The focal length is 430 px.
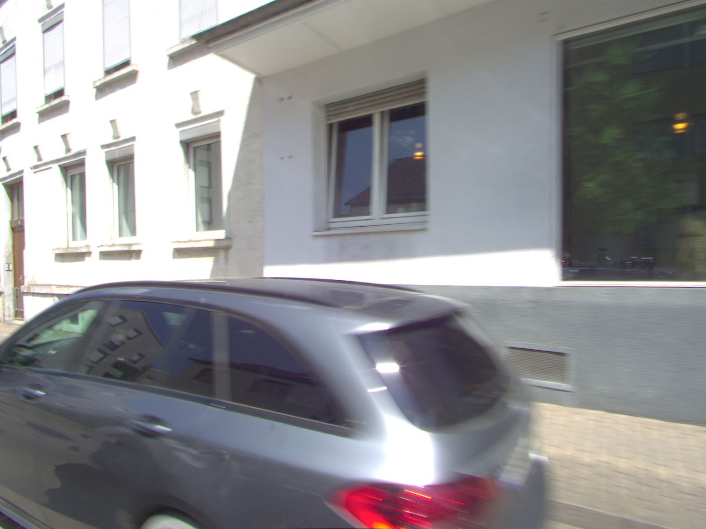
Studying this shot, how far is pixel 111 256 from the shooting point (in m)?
8.53

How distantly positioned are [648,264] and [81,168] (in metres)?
10.5

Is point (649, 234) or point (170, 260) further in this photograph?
point (170, 260)

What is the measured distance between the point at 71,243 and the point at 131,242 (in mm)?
2478

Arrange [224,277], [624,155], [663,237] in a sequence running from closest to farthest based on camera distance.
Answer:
[624,155], [663,237], [224,277]

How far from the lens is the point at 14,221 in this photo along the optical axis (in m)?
11.3

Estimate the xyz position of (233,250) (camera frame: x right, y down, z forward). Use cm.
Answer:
(-190, -21, 678)

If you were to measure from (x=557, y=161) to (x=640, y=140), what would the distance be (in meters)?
0.76

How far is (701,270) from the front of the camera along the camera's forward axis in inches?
159

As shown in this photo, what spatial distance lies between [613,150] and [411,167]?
210cm

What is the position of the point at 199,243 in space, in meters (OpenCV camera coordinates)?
(-2.55, -0.33, 7.07)

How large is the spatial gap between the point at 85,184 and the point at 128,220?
2.20m

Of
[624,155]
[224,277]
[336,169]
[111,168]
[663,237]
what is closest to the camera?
[624,155]

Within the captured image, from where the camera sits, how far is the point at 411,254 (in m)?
5.12

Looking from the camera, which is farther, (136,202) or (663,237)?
(136,202)

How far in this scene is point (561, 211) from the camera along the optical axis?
14.2 feet

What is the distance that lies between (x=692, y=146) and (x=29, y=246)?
46.8 ft

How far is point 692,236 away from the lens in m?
4.16

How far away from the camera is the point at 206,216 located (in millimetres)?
7912

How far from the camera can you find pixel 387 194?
5.63 metres

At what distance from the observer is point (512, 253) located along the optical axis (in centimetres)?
453

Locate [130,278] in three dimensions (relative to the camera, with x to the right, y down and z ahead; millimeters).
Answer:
(-4295, 269, 8191)

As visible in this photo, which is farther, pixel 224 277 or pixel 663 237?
pixel 224 277
